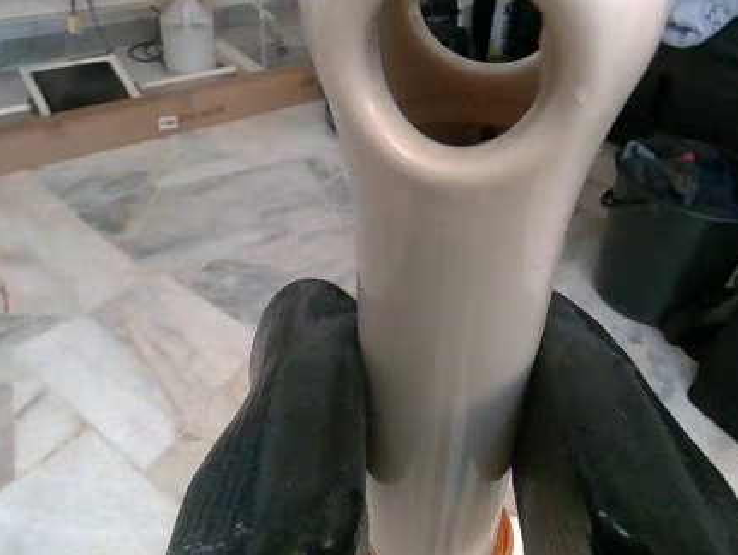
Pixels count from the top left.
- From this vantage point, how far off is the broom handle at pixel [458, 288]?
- Estimated at 2.6in.
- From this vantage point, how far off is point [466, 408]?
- Estimated at 3.1in.
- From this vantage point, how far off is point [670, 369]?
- Estimated at 45.9in.
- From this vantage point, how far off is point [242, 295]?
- Estimated at 48.9in.
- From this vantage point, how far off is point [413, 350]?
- Estimated at 2.9in.
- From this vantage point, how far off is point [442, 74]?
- Estimated at 2.7in.
